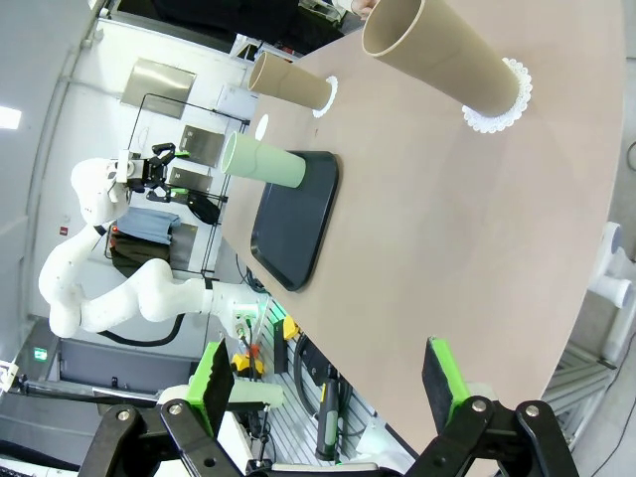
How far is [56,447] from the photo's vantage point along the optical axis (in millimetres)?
2305

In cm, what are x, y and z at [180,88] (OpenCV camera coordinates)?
(-169.4, -194.4, 384.3)

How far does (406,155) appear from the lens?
0.46 m

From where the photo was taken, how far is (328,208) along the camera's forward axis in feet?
1.98

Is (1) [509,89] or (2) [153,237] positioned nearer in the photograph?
(1) [509,89]

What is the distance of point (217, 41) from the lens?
3.92 m

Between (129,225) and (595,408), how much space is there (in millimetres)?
4496

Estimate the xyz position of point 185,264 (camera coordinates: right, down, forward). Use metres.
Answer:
(-1.749, 0.204, 4.452)

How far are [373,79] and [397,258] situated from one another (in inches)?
13.12

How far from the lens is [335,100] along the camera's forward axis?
2.221ft

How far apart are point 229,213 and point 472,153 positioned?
0.96 metres

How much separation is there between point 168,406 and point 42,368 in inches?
185.76

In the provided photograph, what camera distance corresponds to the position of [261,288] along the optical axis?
1159mm

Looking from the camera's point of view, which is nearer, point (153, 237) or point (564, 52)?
point (564, 52)

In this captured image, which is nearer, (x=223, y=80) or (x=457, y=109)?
(x=457, y=109)

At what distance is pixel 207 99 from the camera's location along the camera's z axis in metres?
4.02

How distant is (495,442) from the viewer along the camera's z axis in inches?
3.51

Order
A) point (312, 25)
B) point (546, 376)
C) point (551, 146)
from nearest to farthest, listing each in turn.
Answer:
point (546, 376)
point (551, 146)
point (312, 25)

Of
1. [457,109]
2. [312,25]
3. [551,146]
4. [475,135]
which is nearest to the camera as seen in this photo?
[551,146]

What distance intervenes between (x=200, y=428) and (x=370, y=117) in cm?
55.2

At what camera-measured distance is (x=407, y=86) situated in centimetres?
48.4

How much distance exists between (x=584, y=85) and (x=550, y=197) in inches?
4.66

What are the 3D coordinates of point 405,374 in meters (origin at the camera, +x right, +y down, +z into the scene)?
(0.100, 0.145, 0.393)
